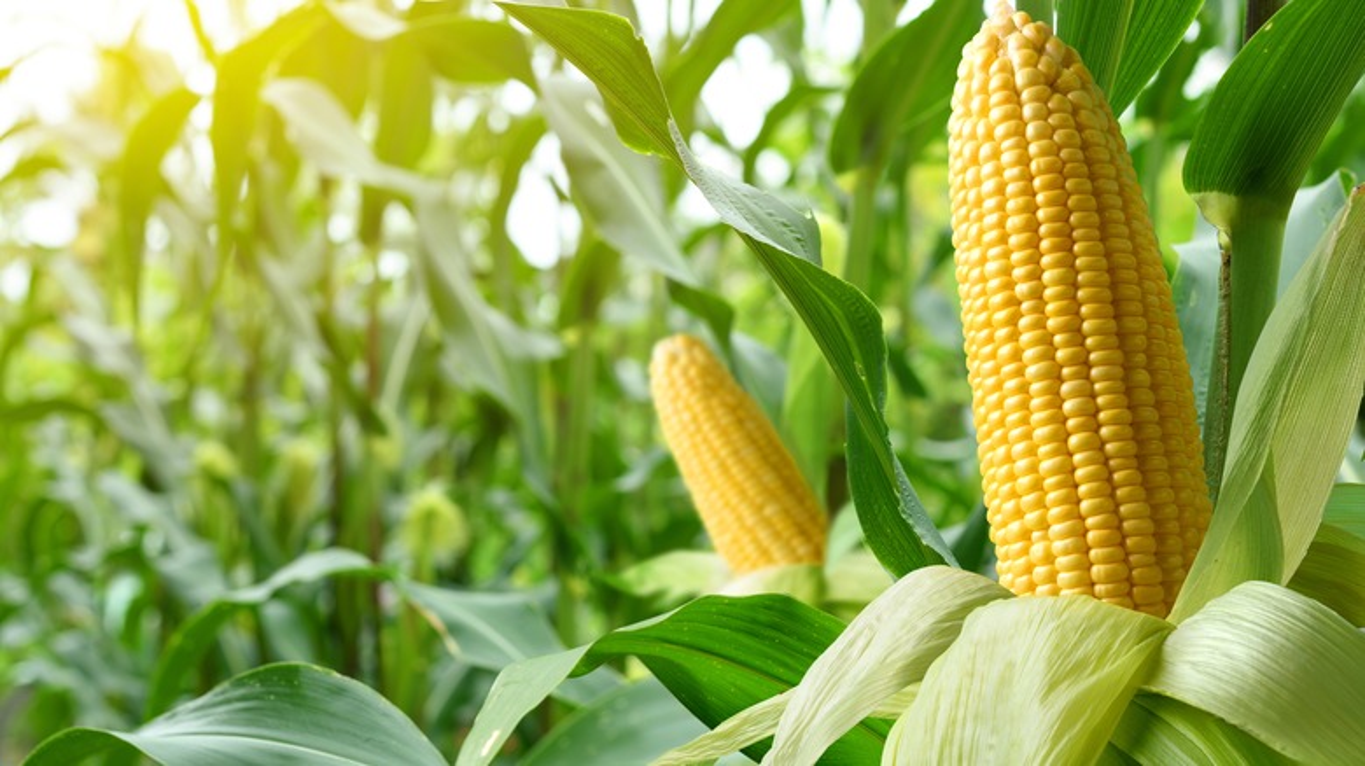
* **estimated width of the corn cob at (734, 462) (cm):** 4.5
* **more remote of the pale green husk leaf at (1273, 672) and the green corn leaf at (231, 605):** green corn leaf
